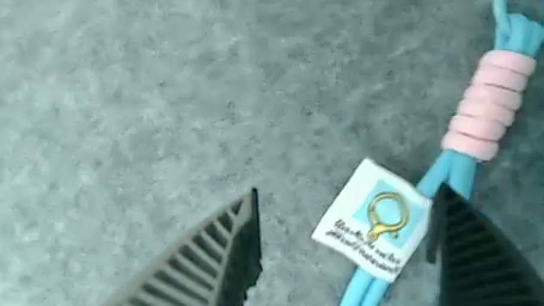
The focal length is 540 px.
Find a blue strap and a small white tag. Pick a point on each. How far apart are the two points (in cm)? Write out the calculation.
Blue strap: pixel (520, 34), depth ~ 15.2 cm
Small white tag: pixel (374, 224), depth ~ 16.5 cm
Gap across the image ~ 6.8 cm
Depth gap = 16.5 - 15.2 = 1.3 cm
Straight-line distance = sqrt(gap across the image**2 + depth gap**2) = sqrt(6.8**2 + 1.3**2) = 6.9 cm
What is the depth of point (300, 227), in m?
0.171
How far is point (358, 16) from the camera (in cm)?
16.1
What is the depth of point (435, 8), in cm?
15.6
